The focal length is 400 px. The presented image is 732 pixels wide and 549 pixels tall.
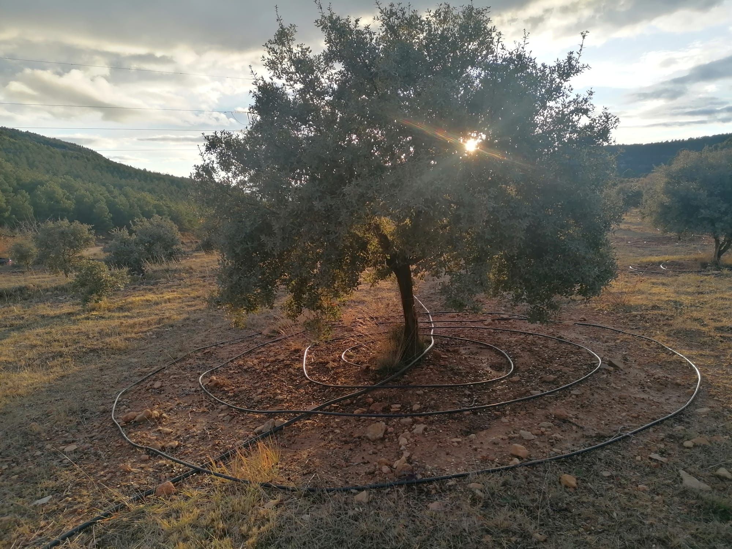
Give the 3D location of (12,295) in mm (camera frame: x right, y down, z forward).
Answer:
(-13477, 803, 15086)

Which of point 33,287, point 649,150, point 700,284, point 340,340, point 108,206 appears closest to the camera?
point 340,340

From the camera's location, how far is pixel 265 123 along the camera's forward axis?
4875 millimetres

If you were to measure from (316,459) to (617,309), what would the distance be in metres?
8.55

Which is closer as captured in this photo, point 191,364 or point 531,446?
point 531,446

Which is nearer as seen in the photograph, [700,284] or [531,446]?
[531,446]

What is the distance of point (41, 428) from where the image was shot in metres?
5.45

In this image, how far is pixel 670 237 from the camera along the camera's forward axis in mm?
27625

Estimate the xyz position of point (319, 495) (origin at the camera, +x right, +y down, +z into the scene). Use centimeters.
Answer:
(-44, 211, 378)

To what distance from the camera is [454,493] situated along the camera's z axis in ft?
12.0

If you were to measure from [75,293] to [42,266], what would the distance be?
12056 millimetres

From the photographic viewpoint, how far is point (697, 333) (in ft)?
25.4

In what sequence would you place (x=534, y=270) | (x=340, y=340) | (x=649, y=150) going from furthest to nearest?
(x=649, y=150)
(x=340, y=340)
(x=534, y=270)

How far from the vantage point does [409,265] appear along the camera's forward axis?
6.20 m

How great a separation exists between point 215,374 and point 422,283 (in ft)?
26.7

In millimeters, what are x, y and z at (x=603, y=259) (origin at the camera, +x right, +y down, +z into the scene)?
(3092, -198, 5152)

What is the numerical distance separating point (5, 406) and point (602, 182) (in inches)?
362

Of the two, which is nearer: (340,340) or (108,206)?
(340,340)

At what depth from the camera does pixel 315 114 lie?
188 inches

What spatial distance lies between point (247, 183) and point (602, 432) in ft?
16.9

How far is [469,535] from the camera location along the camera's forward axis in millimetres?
3199

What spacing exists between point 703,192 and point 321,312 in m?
17.1

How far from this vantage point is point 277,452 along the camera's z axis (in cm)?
437
